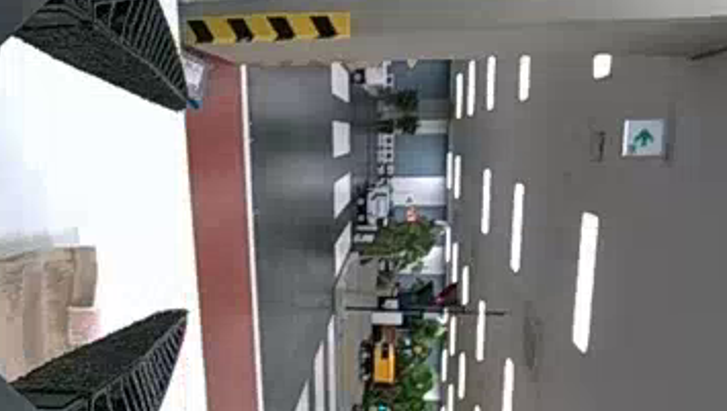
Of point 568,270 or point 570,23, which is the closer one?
point 570,23

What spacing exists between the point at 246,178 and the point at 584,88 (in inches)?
125.14

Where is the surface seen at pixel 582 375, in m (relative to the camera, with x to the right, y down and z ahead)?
(2.009, 1.562, 4.051)

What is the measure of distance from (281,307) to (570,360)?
9.396 ft

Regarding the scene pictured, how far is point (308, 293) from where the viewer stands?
4.969 metres

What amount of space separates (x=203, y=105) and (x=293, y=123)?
199.7 centimetres

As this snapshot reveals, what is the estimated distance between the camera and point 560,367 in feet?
15.229

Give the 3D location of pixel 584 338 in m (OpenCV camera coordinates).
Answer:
(1.991, 1.202, 3.985)

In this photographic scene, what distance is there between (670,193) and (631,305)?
0.917 m

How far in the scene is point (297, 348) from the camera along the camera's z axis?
4532mm

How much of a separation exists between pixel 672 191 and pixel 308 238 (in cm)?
341.6

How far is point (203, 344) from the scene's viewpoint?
2.416 m

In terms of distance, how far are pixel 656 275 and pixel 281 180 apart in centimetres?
292.3

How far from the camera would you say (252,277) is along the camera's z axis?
3198mm

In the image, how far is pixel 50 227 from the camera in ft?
1.001

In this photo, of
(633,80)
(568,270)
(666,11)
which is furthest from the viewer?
(568,270)

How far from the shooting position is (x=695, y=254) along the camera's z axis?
2527 mm

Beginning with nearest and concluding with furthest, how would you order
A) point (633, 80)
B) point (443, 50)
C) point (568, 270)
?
1. point (443, 50)
2. point (633, 80)
3. point (568, 270)

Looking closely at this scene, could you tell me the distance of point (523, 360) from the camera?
19.907 feet

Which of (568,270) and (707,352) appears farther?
(568,270)

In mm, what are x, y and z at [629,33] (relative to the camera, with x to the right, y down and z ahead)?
(1211, -783, 2020)

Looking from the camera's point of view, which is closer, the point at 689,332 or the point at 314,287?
the point at 689,332

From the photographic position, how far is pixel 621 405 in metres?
3.315
